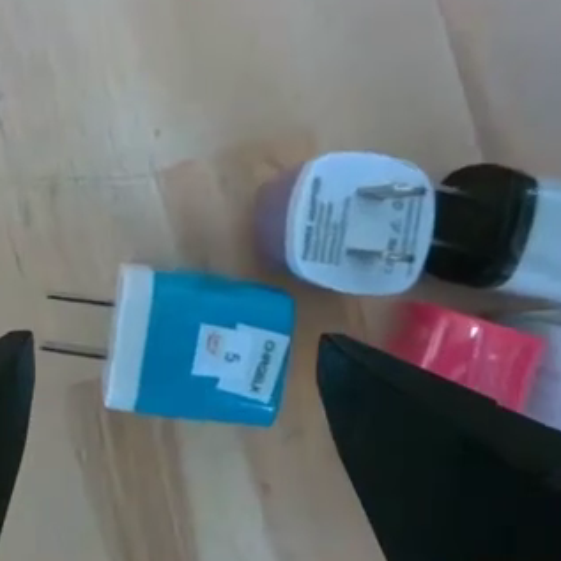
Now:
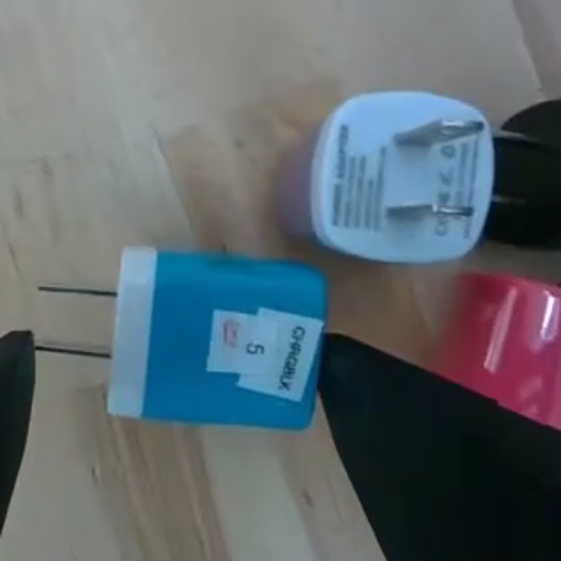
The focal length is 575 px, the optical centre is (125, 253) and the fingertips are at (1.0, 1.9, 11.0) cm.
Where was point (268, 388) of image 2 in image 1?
[242, 390]
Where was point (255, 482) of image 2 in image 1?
[221, 471]
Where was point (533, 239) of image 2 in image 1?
[462, 277]
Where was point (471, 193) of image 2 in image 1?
[414, 242]
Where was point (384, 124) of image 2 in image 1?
[350, 179]
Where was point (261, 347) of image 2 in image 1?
[237, 356]
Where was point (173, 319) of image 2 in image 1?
[164, 330]
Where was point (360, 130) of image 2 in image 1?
[329, 182]
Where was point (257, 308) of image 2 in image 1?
[236, 324]
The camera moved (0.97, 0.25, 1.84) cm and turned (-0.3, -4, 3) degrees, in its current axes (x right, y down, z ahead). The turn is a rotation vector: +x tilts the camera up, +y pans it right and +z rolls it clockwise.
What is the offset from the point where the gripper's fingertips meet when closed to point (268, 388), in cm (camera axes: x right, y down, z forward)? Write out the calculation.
In image 1: (242, 390)
Lens distortion: small
Without the rotation = (242, 390) rotated by (0.3, 4, -3) degrees = (291, 382)
Shift in x = 291 - 268 = 23 px
Pixels from centre = 291 - 125 = 166 px
Depth = (focal length * move right - pixels from centre * move ahead) / shift = (575 * 0.97 - 166 * 1.84) / 23 = (557.75 - 305.44) / 23 = 252.31 / 23 = 11.0 cm
Right of the camera = (x - centre x) * depth / focal length = (268 - 125) * 11.0 / 575 = 2.7 cm
Down from the camera = (y - centre y) * depth / focal length = (388 - 253) * 11.0 / 575 = 2.6 cm
Offset = (right, down, depth) - fingertips = (2.7, 2.6, 11.0) - (1.0, 1.9, 11.0) = (1.7, 0.7, 0.0) cm
Would the fingertips close on that exact spot? yes
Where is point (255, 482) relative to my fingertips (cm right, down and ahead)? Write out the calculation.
In image 1: (221, 471)
Lens distortion: small
Without the rotation = (221, 471) rotated by (0.3, 4, -3) degrees = (274, 464)
Shift in x = 274 - 255 = 19 px
Pixels from centre = 274 - 125 = 149 px
Depth = (focal length * move right - pixels from centre * move ahead) / shift = (575 * 0.97 - 149 * 1.84) / 19 = (557.75 - 274.16) / 19 = 283.59 / 19 = 14.9 cm
Right of the camera = (x - centre x) * depth / focal length = (255 - 125) * 14.9 / 575 = 3.4 cm
Down from the camera = (y - centre y) * depth / focal length = (482 - 253) * 14.9 / 575 = 5.9 cm
Offset = (right, down, depth) - fingertips = (3.4, 5.9, 14.9) - (1.0, 1.9, 11.0) = (2.4, 4.0, 3.9) cm
Would the fingertips close on that exact spot? no
